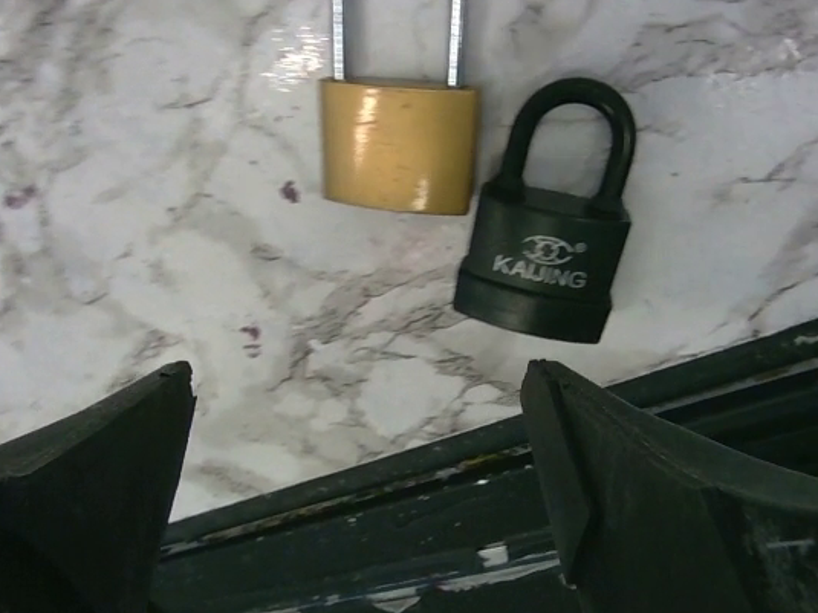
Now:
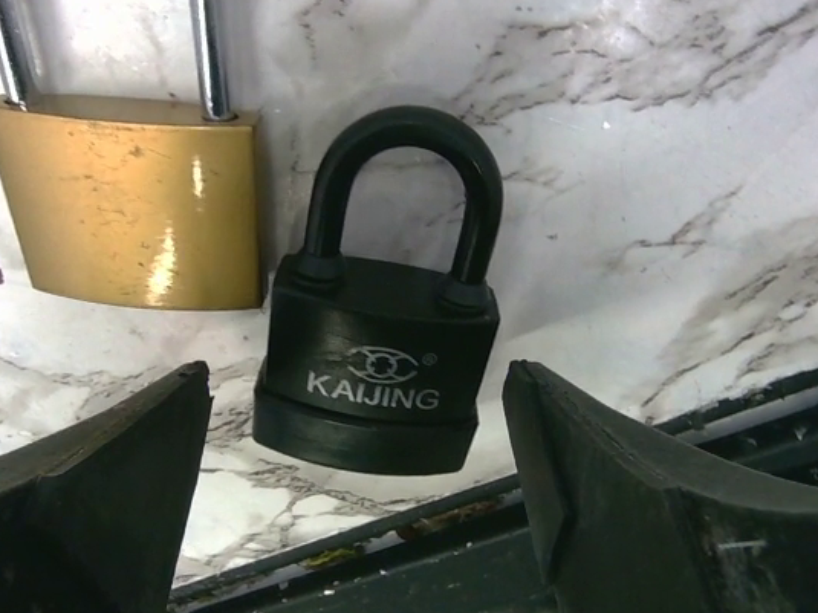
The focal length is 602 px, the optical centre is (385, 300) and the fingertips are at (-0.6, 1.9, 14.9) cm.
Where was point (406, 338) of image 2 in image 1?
[564, 231]
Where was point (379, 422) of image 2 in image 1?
[542, 295]
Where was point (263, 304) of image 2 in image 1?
[468, 215]
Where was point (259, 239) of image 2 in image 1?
[471, 167]
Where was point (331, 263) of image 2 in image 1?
[515, 181]
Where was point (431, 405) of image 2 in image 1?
[580, 285]
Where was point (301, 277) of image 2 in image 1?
[497, 189]
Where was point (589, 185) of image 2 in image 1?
[702, 135]
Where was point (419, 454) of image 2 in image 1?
[569, 324]
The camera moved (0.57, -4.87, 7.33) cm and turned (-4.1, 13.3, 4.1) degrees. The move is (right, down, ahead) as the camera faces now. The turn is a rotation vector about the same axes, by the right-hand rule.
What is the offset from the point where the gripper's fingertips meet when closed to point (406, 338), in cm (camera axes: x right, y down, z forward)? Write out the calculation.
Same point in image 1: (564, 231)
Lens distortion: small
Without the rotation = (564, 231) rotated by (4.1, -13.3, -4.1) degrees = (414, 183)
Parallax in y = 183 − 338 = -155 px
Pixels from centre = 183 − 300 = -117 px
Depth = (focal length × move down − pixels from centre × move ahead) / parallax = (602 × (-4.87) − (-117) × 7.33) / (-155) = (-2931.74 − (-857.61)) / (-155) = -2074.13 / (-155) = 13.4 cm
Right of the camera = (x − centre x) × depth / focal length = (406 − 385) × 13.4 / 602 = 0.5 cm
Down from the camera = (y − centre y) × depth / focal length = (338 − 300) × 13.4 / 602 = 0.8 cm
From the fingertips = (right, down, depth) − fingertips = (0.5, 0.8, 13.4) − (-0.6, 1.9, 14.9) = (1.1, -1.1, -1.5) cm
Is that point where the fingertips would close? no
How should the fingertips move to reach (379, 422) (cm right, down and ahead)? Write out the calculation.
Same point in image 1: (542, 295)
Lens distortion: small
Without the rotation = (542, 295) rotated by (4.1, -13.3, -4.1) degrees = (397, 247)
Parallax in y = 247 − 422 = -175 px
Pixels from centre = 247 − 300 = -53 px
Depth = (focal length × move down − pixels from centre × move ahead) / parallax = (602 × (-4.87) − (-53) × 7.33) / (-175) = (-2931.74 − (-388.49)) / (-175) = -2543.25 / (-175) = 14.5 cm
Right of the camera = (x − centre x) × depth / focal length = (379 − 385) × 14.5 / 602 = -0.1 cm
Down from the camera = (y − centre y) × depth / focal length = (422 − 300) × 14.5 / 602 = 2.9 cm
From the fingertips = (right, down, depth) − fingertips = (-0.1, 2.9, 14.5) − (-0.6, 1.9, 14.9) = (0.5, 1.0, -0.4) cm
Is that point where the fingertips would close? yes
